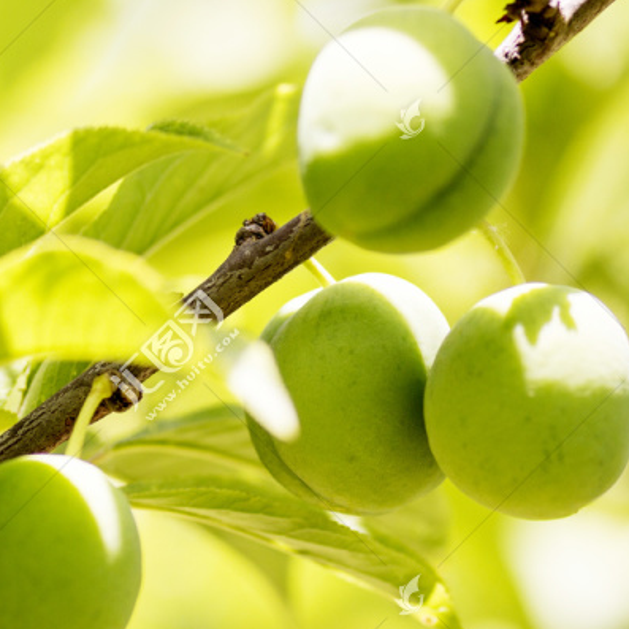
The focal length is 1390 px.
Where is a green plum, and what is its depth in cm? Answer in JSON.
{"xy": [406, 130], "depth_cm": 21.7}
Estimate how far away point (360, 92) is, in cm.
21.8
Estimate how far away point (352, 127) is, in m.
0.218
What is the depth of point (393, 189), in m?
0.216
